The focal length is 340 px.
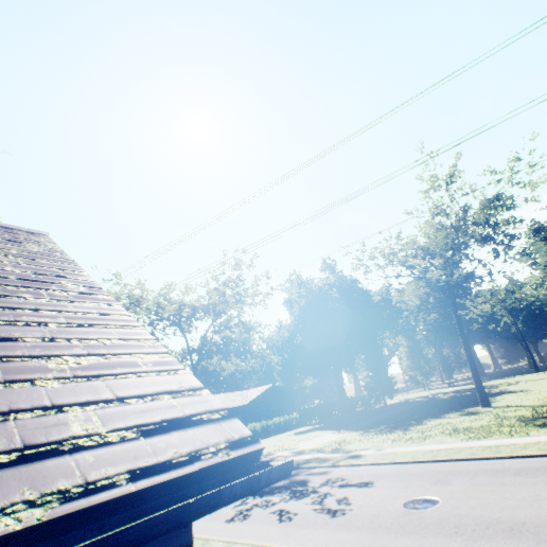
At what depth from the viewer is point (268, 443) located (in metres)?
35.2

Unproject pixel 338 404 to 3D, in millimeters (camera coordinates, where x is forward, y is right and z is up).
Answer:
(54160, 10770, -21355)

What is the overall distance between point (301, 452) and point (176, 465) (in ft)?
86.4

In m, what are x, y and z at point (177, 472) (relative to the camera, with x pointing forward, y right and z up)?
(2.03, -0.56, -1.18)

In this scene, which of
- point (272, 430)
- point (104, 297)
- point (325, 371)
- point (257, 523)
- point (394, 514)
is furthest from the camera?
point (325, 371)

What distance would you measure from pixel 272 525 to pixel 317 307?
47104mm

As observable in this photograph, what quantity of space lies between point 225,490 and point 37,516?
90 cm

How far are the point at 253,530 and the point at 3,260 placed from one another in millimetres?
11208

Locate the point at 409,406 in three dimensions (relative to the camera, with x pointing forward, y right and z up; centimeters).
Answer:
(4401, 1832, -1785)

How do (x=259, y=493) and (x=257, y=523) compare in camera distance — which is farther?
(x=259, y=493)

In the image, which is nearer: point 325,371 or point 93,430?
point 93,430

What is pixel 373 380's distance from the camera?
58549mm

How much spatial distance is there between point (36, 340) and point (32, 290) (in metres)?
1.34

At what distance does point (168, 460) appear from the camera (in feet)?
6.87

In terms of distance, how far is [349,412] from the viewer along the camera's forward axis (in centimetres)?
5459

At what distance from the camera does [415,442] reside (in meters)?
19.5

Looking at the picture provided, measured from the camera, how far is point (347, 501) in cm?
1191

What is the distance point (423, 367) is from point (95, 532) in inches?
2793

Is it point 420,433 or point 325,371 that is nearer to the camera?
point 420,433

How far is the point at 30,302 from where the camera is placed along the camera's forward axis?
3.72 meters

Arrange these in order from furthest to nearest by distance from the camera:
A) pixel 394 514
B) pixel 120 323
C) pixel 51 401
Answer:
pixel 394 514
pixel 120 323
pixel 51 401

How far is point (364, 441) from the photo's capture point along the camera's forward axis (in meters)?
24.0

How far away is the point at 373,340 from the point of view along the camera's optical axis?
199 ft
